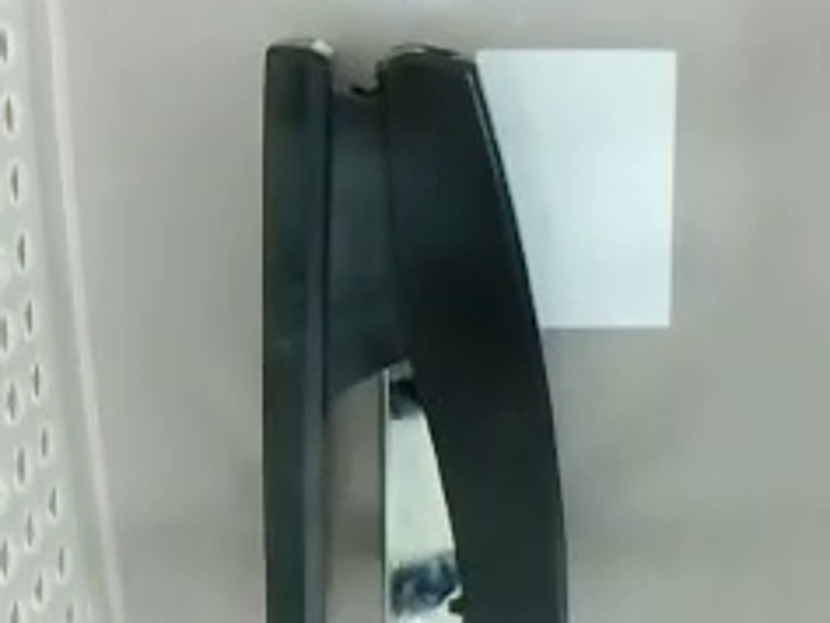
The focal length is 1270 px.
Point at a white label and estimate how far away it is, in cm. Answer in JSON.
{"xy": [586, 117], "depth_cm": 22.1}
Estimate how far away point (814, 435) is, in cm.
23.6
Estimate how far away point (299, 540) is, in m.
0.215
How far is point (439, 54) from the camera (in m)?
0.198
